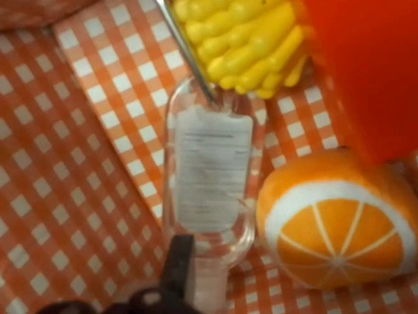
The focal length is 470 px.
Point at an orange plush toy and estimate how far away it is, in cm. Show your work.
Location: (339, 229)
Edge pixels: (331, 150), (347, 285)
Span in the image = √((347 - 331)² + (285 - 150)²) = 136 px
Real span ≈ 5.1 cm
Depth = focal length × real span / span in the image = 470 × 5.1 / 136 = 17.6 cm
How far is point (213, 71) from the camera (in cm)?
15.2
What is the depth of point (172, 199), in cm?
18.8
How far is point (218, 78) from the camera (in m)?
0.15
